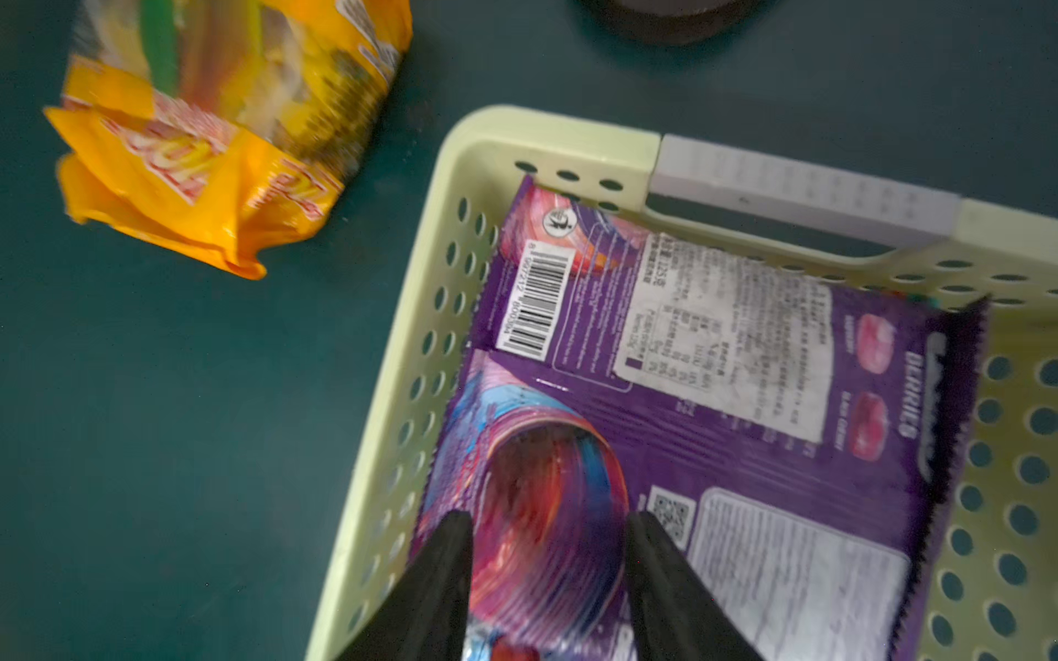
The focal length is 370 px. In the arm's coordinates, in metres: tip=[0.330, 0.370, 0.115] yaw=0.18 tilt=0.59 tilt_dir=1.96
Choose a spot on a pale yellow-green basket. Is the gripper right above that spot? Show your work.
Pale yellow-green basket: at (400, 367)
Where the gripper would land: (551, 506)
Offset right in the image ≈ -0.049 m
Offset up in the image ≈ 0.039 m
Image right, in the arm's axes = (cos(yaw), sin(yaw)) = (cos(0.18), sin(0.18)) = (0.984, 0.179)
Image up, in the arm's axes = (-sin(yaw), cos(yaw)) = (-0.179, 0.984)
Move = offset right × image right + offset up × image up = -0.049 × (0.984, 0.179) + 0.039 × (-0.179, 0.984) = (-0.055, 0.030) m
New position = tip + move = (0.330, 0.370) + (-0.055, 0.030) = (0.275, 0.400) m
Distance to move = √((-0.055)² + 0.030²) = 0.063 m
Lined up (within 0.02 m)? 0.063 ≥ 0.02, so no
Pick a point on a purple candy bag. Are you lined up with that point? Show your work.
Purple candy bag: at (745, 400)
Where the gripper would land: (551, 506)
Offset right in the image ≈ 0.058 m
Offset up in the image ≈ 0.031 m
Image right, in the arm's axes = (cos(yaw), sin(yaw)) = (cos(0.18), sin(0.18)) = (0.984, 0.179)
Image up, in the arm's axes = (-sin(yaw), cos(yaw)) = (-0.179, 0.984)
Move = offset right × image right + offset up × image up = 0.058 × (0.984, 0.179) + 0.031 × (-0.179, 0.984) = (0.052, 0.041) m
New position = tip + move = (0.330, 0.370) + (0.052, 0.041) = (0.382, 0.411) m
Distance to move = √(0.052² + 0.041²) = 0.066 m
Lined up (within 0.02 m)? 0.066 ≥ 0.02, so no
